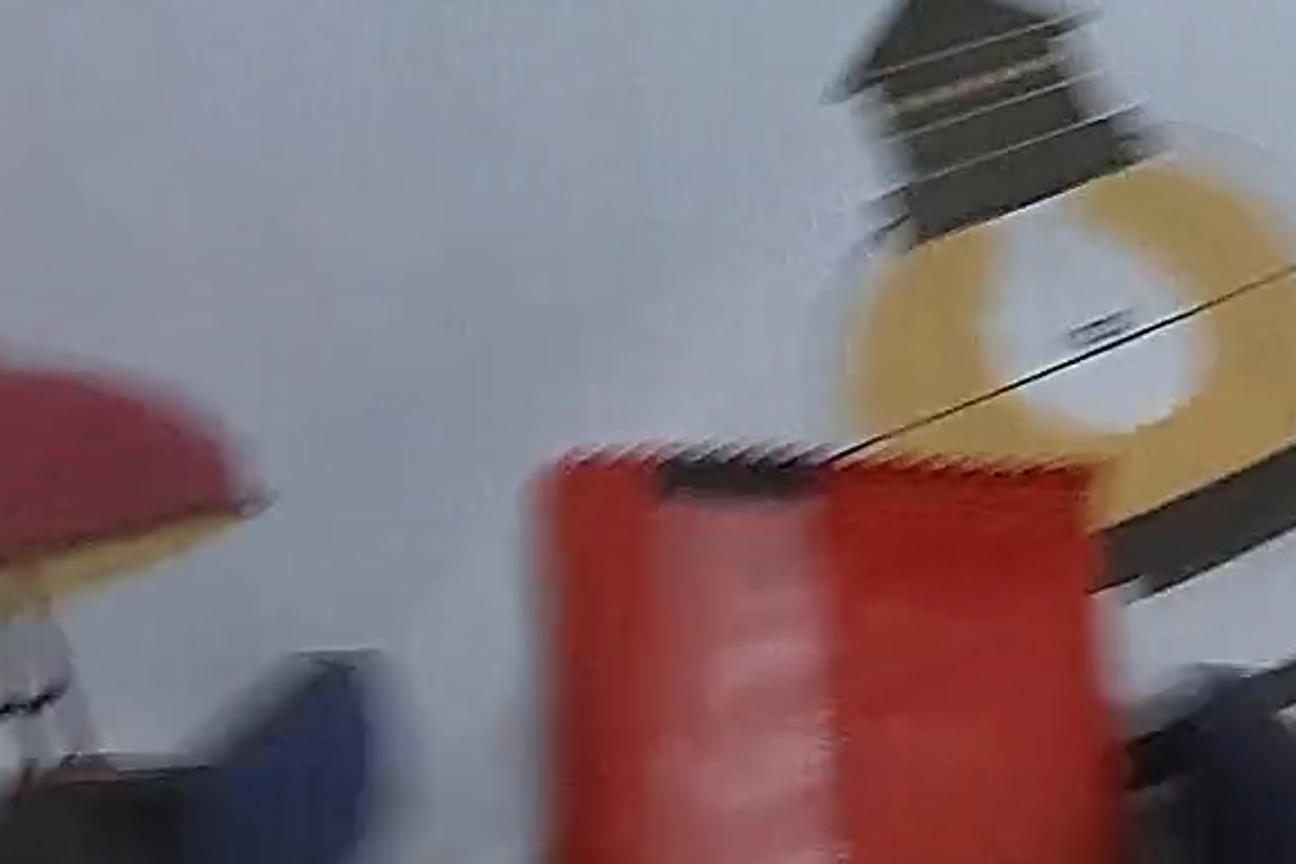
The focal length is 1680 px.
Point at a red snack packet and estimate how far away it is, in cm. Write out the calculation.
Location: (793, 853)
Endpoints: (557, 822), (1126, 811)
Span in pixels = √((1126 - 557)² + (822 - 811)²) = 569 px
Real span ≈ 5.2 cm
Depth = focal length × real span / span in pixels = 1680 × 5.2 / 569 = 15.4 cm
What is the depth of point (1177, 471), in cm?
17.5
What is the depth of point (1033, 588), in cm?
15.9
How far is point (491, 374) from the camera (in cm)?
16.7
